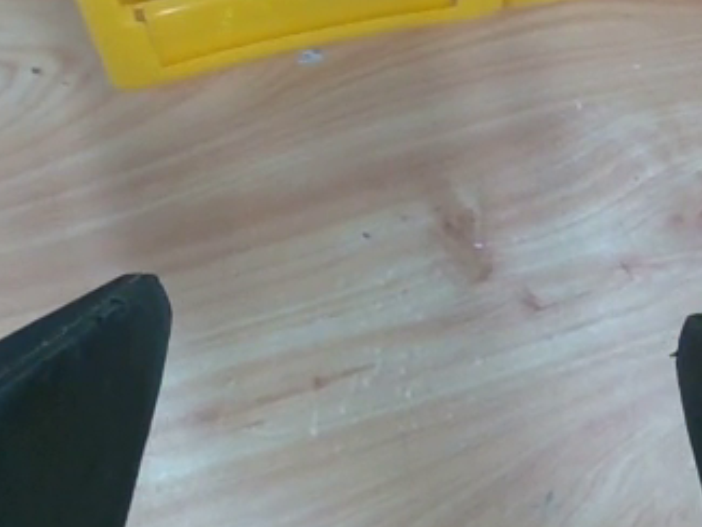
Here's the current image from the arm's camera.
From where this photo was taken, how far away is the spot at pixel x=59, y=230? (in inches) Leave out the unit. 11.9
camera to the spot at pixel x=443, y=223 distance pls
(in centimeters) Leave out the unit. 31.2
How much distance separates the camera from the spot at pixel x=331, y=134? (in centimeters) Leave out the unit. 30.7
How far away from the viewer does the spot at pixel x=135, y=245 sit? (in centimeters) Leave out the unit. 30.4
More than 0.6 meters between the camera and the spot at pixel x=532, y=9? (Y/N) N
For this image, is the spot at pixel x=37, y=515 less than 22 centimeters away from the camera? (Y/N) Y
